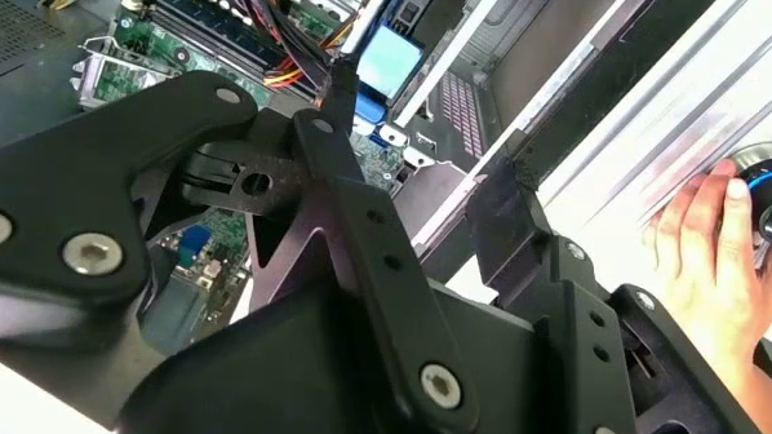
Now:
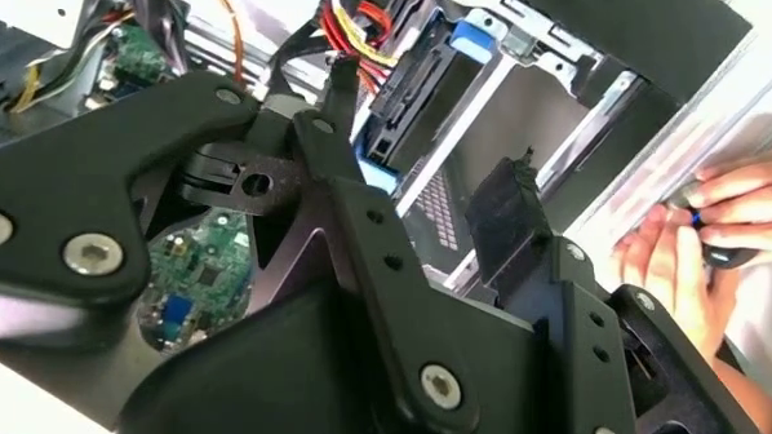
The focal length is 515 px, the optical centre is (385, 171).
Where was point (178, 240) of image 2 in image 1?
hidden
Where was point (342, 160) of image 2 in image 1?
on the gripper
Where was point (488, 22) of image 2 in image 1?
out of view
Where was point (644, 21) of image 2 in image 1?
out of view
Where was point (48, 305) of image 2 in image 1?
on the gripper
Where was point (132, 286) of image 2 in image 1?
on the gripper
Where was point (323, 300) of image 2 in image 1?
on the gripper
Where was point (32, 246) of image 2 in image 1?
on the gripper
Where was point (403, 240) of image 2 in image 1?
on the gripper
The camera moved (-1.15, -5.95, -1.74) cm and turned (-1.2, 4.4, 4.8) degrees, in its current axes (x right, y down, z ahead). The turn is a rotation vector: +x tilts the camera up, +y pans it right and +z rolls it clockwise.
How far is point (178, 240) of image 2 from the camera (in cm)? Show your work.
Same point in image 1: hidden, so can't triangulate
Estimated depth ≈ 42.6 cm
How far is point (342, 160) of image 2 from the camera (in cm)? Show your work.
Same point in image 1: it moves with the camera, so can't triangulate
Estimated depth ≈ 10.4 cm
